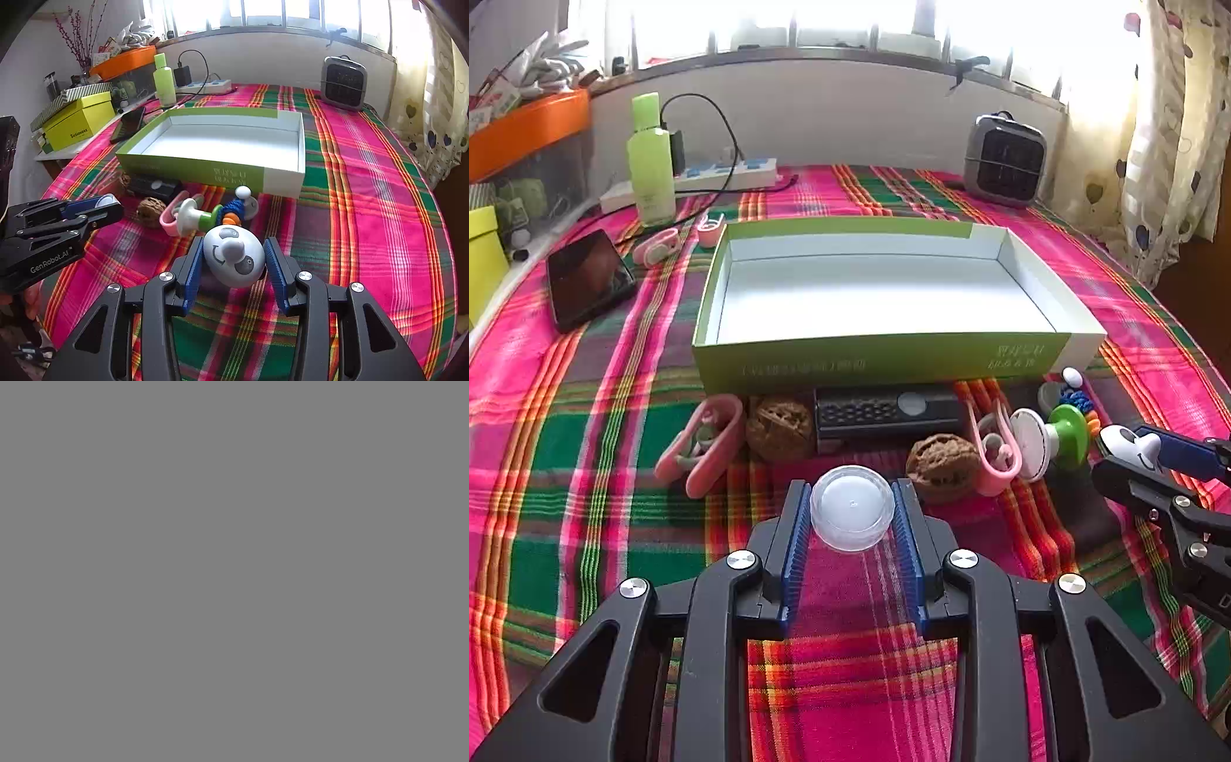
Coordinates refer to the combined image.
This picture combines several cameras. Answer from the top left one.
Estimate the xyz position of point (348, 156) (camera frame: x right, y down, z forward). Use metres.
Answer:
(0.170, -0.059, 0.220)

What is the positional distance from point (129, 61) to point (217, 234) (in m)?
0.672

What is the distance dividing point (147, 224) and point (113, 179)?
0.332 feet

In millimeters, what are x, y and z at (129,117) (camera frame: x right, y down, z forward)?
(-267, -203, 378)

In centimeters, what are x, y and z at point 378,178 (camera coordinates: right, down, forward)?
(19.6, -2.5, 18.5)

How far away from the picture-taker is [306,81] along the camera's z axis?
51.0cm

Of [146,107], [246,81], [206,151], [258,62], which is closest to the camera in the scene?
[206,151]

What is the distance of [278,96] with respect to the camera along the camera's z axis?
0.407m

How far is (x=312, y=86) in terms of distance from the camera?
517mm

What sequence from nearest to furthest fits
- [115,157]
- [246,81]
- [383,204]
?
[383,204] → [115,157] → [246,81]

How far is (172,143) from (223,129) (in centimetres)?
8.6

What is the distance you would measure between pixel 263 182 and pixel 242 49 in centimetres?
60.0

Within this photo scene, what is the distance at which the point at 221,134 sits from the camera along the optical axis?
0.274 metres

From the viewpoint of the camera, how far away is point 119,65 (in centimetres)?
41.0

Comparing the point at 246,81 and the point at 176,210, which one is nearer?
the point at 176,210

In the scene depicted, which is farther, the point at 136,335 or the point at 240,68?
the point at 240,68

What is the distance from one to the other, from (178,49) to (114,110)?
350 millimetres

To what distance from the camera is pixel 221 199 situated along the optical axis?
186mm

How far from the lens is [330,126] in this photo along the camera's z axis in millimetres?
282

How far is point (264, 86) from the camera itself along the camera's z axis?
1.567 feet

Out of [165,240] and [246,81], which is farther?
[246,81]

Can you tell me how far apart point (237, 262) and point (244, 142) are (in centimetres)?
19.3

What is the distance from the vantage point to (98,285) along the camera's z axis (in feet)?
0.409
